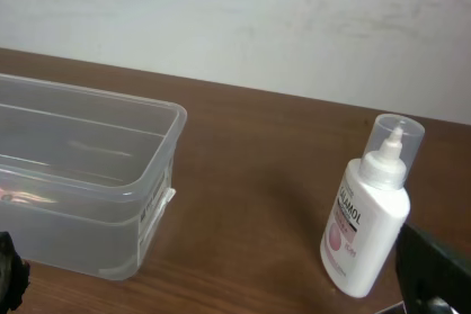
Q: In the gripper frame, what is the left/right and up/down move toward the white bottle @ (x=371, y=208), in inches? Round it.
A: Right by 5 in, down by 3 in
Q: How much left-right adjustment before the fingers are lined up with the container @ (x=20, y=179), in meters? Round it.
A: Left by 0.12 m
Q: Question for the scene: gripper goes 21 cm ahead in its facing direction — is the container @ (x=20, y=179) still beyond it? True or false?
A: False
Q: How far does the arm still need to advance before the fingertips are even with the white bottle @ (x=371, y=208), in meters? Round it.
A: 0.12 m
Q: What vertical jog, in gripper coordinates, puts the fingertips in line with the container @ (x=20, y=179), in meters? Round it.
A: Down by 0.07 m
